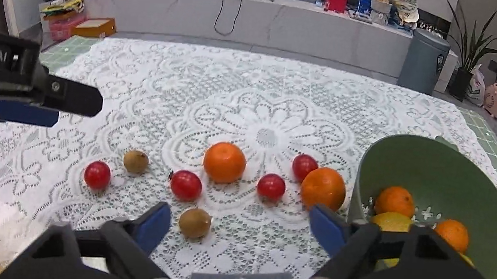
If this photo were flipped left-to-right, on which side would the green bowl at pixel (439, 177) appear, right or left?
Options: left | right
left
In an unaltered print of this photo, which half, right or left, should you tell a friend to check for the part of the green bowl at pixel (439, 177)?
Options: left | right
right
